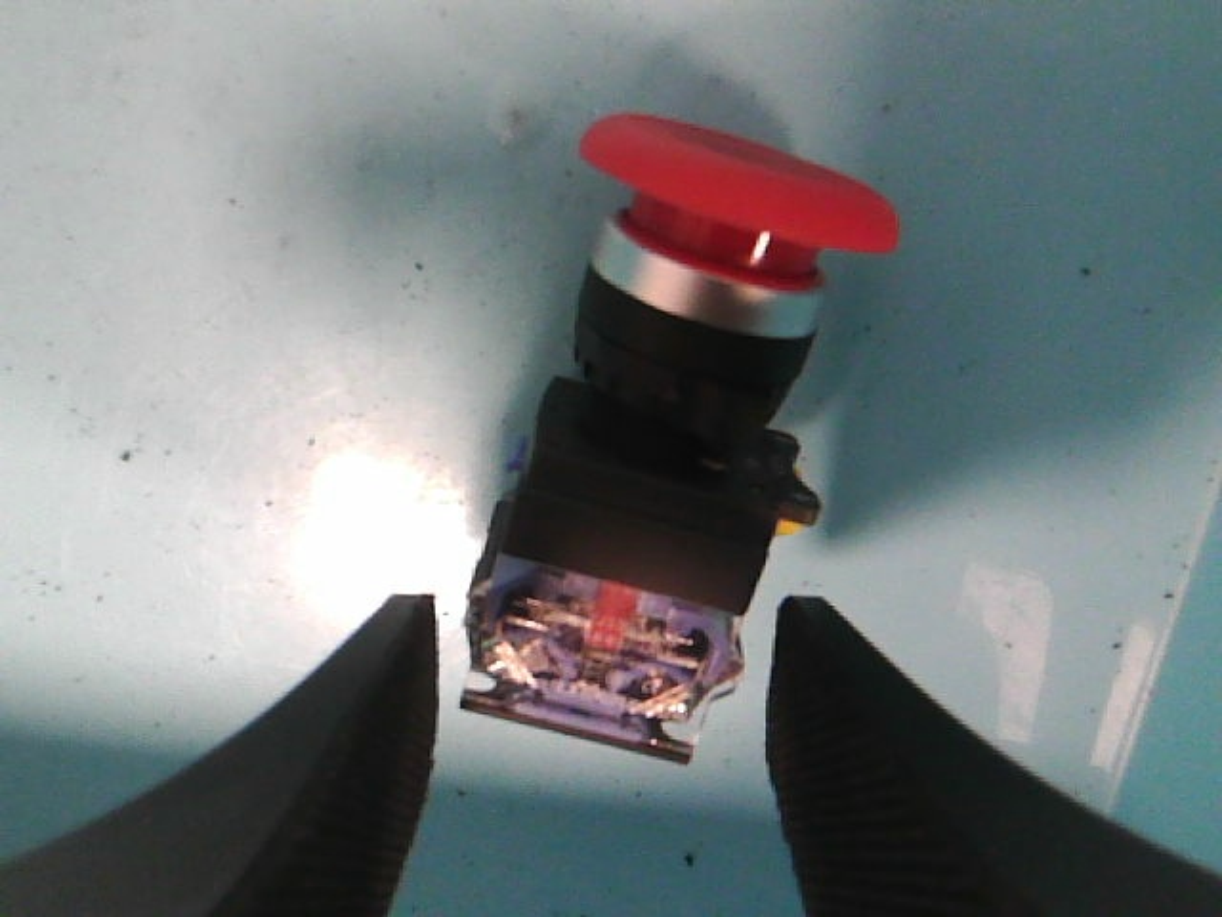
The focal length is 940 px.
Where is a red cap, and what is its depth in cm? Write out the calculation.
Location: (732, 205)
Edges: (582, 156), (868, 251)
Size in pixels = sqrt((868 - 582)^2 + (251 - 156)^2) = 301 px
True size ≈ 3.4 cm
Depth = focal length * true size / size in pixels = 940 * 3.4 / 301 = 10.6 cm
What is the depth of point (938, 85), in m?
0.131
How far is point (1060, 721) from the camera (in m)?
0.161
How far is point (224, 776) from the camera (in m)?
0.073
